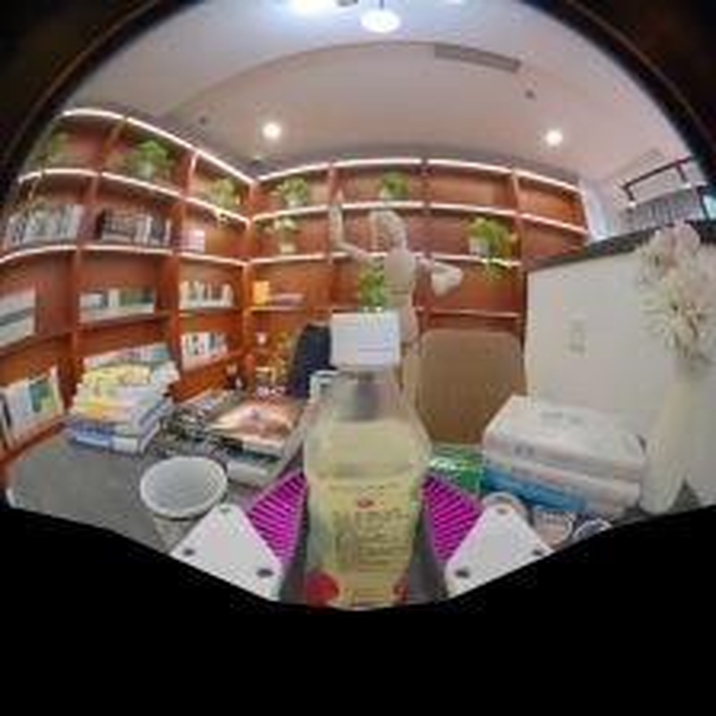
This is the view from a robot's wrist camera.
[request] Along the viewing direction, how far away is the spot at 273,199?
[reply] Around 2.29 m
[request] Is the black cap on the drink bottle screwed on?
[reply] Yes, but the cap is white.
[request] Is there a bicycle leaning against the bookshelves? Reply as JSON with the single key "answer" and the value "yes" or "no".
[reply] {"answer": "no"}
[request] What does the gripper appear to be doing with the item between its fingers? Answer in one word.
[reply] Grasping
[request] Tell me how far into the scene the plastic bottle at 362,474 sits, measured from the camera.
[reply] Around 0.11 m
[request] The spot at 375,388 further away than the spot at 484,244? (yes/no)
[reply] No
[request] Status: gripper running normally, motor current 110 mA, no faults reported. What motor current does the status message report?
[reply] The reported motor current is 110 mA.
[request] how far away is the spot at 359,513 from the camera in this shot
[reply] Around 0.11 m
